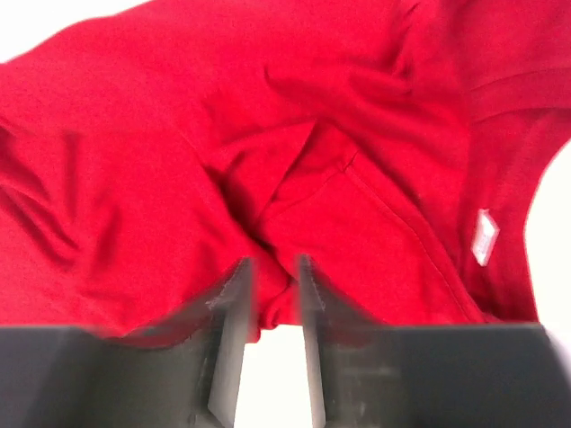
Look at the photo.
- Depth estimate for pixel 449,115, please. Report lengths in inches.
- 8 inches
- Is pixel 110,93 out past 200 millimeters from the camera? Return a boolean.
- true
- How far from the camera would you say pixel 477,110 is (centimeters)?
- 19 centimeters
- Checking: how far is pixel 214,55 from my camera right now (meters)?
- 0.23 meters
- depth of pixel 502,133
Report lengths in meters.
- 0.20 meters
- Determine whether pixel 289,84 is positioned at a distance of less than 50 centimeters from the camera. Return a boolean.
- true
